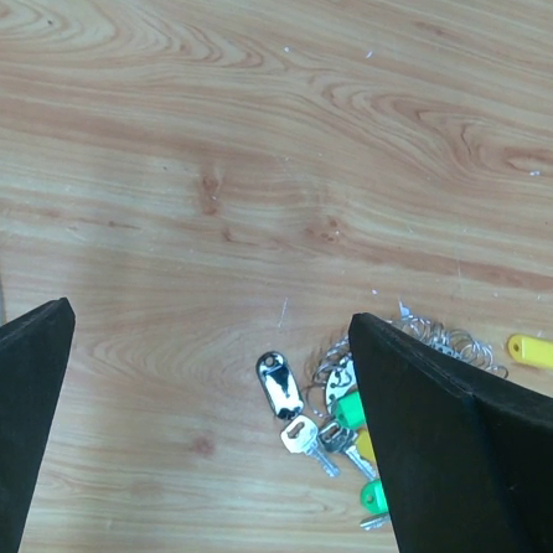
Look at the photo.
<question>Which way — right or left — should the gripper move to back off from the yellow key seen at (532, 351)?</question>
<answer>left</answer>
<question>If the gripper moves 6 in forward, will its fingertips overshoot the yellow key seen at (532, 351)? True or false?</question>
<answer>true</answer>
